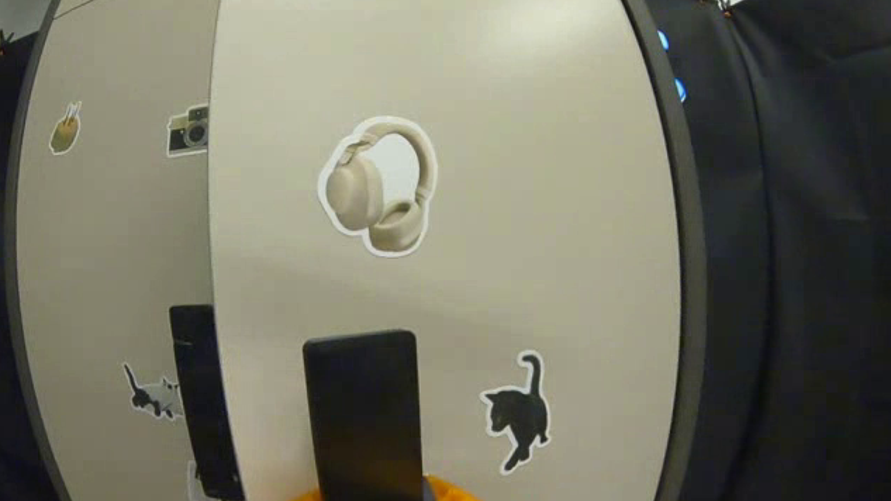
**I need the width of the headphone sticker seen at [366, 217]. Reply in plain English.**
I'd estimate 3.5 centimetres.

